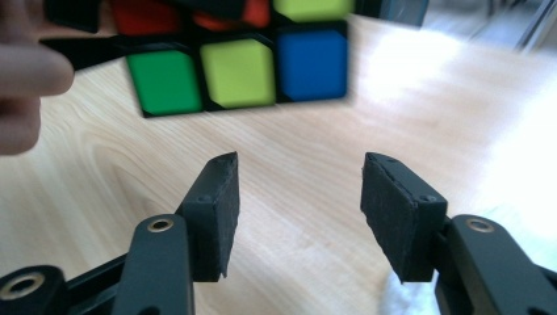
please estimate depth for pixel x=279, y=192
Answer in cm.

20.2 centimetres.

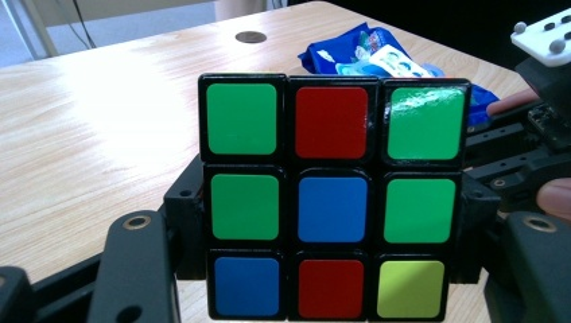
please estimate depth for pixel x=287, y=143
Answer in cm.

7.0 centimetres.

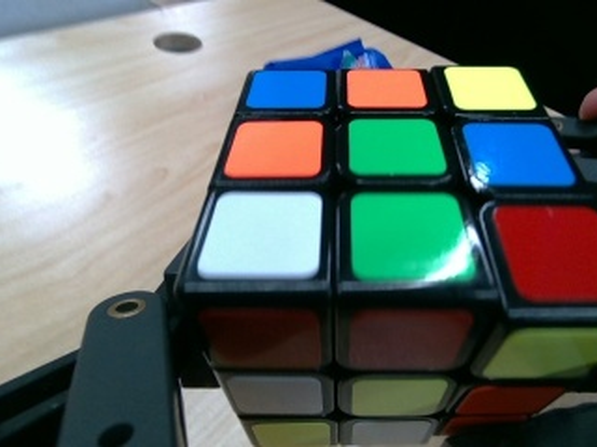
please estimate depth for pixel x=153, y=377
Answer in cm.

5.9 centimetres.

